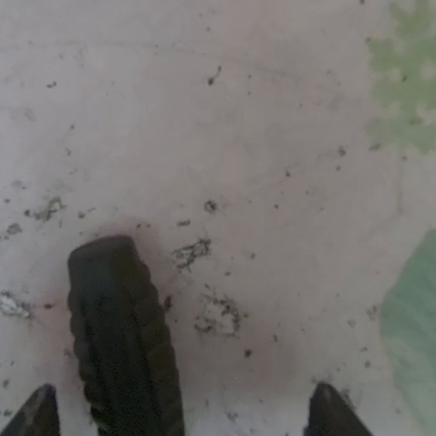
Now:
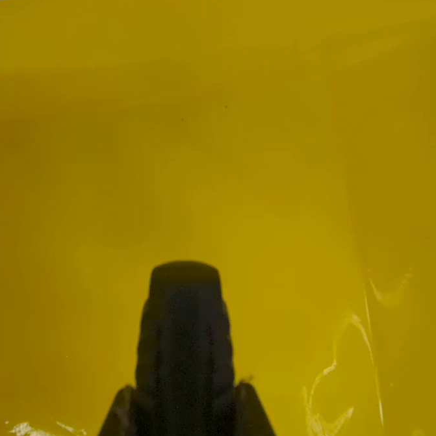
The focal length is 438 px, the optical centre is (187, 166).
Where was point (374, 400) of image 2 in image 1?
out of view
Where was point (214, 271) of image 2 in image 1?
moved
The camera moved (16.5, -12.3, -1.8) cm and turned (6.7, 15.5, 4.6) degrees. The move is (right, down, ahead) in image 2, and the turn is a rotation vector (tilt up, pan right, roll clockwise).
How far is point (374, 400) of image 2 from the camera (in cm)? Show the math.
Same point in image 1: out of view, so can't triangulate
Estimated depth ≈ 19.7 cm
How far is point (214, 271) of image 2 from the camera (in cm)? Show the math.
Same point in image 1: it moved, so can't triangulate
Estimated depth ≈ 8.7 cm
